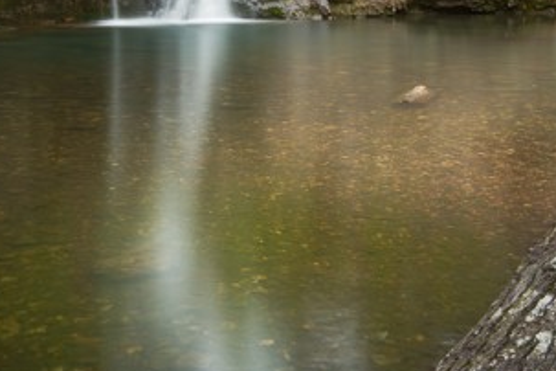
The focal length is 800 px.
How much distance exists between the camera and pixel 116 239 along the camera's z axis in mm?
4529

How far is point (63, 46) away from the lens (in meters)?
13.4

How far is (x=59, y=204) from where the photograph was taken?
5.11m

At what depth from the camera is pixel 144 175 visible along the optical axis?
5779 mm

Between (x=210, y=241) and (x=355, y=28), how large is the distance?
13275mm

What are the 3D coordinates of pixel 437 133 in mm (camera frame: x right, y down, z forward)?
(1428, -470, 7057)

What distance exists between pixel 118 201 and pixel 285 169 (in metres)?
1.30

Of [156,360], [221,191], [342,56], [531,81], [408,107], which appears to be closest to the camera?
[156,360]

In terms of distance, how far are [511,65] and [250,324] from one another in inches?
346

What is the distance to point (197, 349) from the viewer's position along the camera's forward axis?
3.36 metres

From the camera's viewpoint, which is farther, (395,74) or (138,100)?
(395,74)

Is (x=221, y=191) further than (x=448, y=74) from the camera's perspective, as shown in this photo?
No

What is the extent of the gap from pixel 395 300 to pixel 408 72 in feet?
23.7

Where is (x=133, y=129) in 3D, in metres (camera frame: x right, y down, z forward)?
(-1.32, -0.52, 7.29)

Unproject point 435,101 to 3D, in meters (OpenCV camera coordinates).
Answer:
(1.71, -0.91, 8.52)

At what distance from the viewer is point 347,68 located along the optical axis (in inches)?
433

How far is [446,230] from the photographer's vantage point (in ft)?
15.2

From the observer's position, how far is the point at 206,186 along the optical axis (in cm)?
551

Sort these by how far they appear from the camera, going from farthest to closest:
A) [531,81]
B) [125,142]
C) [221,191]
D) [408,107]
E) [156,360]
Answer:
[531,81], [408,107], [125,142], [221,191], [156,360]

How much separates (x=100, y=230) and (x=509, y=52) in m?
9.77

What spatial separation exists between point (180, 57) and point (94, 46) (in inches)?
83.7

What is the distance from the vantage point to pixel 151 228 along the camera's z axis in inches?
185

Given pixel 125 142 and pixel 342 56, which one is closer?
pixel 125 142
